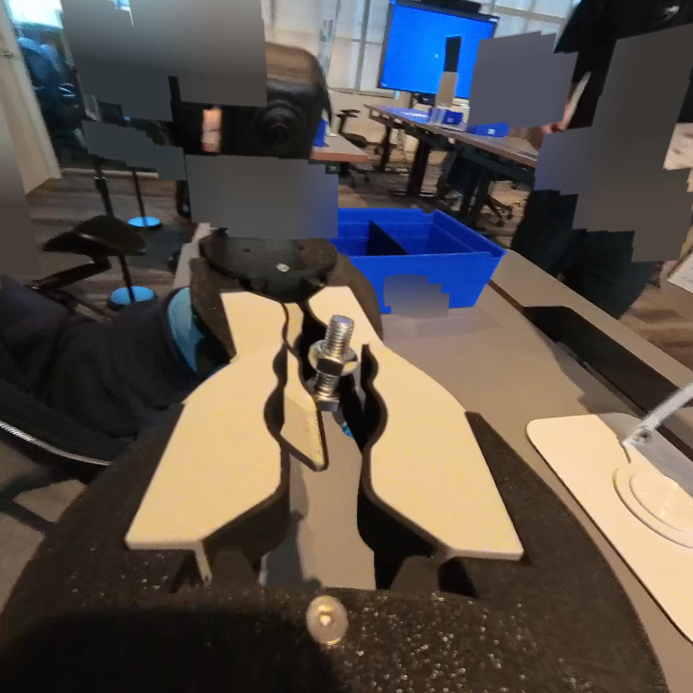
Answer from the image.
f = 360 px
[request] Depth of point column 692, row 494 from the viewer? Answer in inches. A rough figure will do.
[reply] 15 in
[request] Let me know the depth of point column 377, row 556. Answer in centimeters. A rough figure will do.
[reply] 28 cm
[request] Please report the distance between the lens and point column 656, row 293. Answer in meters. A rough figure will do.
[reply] 2.89 m
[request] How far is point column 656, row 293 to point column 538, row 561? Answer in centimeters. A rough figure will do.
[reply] 365 cm
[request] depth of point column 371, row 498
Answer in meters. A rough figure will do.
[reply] 0.07 m
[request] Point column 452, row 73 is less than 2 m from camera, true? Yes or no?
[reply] no
